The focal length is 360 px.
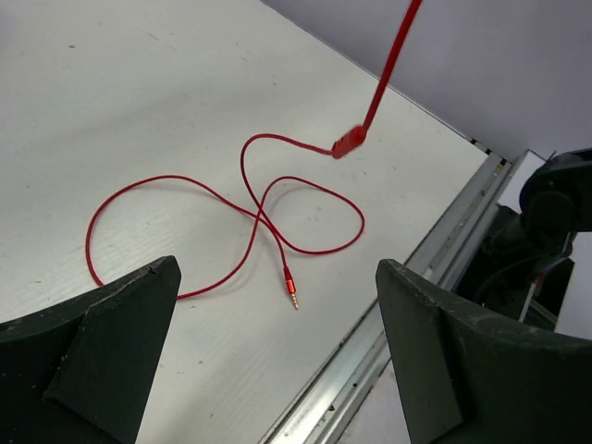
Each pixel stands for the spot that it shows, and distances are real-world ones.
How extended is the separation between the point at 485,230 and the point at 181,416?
41.3cm

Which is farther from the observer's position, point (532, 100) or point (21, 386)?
point (532, 100)

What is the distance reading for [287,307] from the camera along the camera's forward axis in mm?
326

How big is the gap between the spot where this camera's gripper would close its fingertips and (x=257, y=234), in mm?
220

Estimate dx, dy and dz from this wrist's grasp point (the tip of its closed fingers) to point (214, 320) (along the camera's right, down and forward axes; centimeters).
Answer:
(-5.7, 6.2, 15.1)

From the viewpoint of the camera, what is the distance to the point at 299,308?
0.329 meters

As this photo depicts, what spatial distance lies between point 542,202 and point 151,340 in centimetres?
35.9

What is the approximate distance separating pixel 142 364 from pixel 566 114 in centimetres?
68.1

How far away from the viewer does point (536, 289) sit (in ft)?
1.386

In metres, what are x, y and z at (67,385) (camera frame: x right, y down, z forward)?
(-0.048, 0.035, 0.078)

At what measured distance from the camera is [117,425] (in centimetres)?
10.0

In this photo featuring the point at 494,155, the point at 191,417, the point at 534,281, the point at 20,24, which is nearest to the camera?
the point at 191,417

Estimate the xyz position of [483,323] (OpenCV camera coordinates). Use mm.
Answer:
(43, 22, 80)

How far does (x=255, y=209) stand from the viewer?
38.8cm

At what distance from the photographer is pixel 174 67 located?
1.691 ft

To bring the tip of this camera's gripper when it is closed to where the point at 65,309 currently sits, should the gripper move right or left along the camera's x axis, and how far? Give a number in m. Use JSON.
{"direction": "left", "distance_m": 0.052}

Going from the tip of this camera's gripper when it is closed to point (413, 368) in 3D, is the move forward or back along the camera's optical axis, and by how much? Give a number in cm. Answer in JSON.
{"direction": "back", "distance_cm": 4.5}

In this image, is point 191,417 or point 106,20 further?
point 106,20

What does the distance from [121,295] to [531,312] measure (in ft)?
1.450

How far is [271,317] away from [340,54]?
1.864ft

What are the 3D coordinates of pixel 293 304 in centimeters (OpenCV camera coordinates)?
(0.4, 7.2, 32.9)

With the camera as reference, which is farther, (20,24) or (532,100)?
(532,100)

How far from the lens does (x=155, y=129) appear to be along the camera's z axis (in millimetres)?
424

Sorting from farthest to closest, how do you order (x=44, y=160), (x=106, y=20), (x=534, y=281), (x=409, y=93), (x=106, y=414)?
(x=409, y=93) > (x=106, y=20) > (x=534, y=281) > (x=44, y=160) > (x=106, y=414)

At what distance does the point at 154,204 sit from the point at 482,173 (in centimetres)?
48.3

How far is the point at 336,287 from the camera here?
1.161 feet

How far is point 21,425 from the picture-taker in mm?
69
